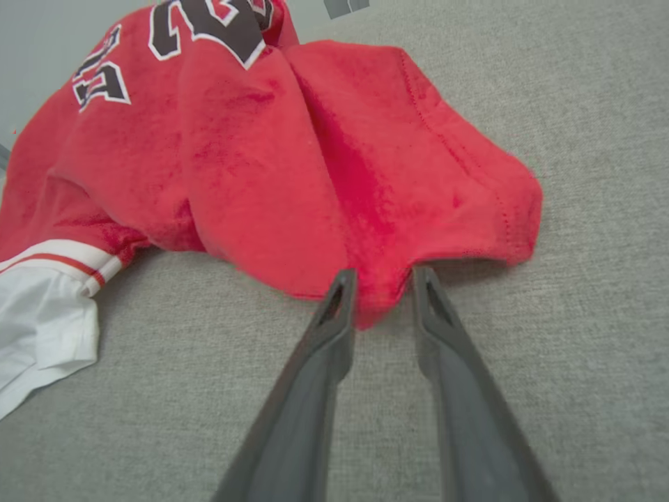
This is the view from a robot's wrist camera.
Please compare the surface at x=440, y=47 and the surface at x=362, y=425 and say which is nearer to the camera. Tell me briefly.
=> The surface at x=362, y=425.
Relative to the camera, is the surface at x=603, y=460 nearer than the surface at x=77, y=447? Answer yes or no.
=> yes
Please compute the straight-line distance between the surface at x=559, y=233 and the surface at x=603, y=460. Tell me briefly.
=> ~7.3 centimeters
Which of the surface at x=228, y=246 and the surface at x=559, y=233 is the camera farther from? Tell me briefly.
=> The surface at x=228, y=246 is deeper.
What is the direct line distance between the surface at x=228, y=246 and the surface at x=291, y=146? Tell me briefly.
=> approx 4.7 centimeters
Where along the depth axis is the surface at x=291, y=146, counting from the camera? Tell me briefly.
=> It's 14.1 centimeters away.
